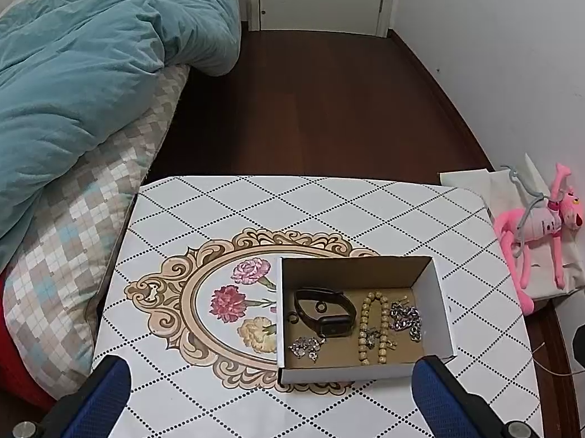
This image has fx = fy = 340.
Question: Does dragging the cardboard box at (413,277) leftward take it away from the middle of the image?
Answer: no

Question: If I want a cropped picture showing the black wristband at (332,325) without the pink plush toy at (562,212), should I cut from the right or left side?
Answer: right

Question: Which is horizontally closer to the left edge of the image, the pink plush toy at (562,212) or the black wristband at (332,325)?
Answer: the black wristband

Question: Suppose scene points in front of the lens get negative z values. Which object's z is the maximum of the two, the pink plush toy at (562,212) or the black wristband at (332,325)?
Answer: the black wristband

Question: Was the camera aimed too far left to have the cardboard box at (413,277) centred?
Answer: yes

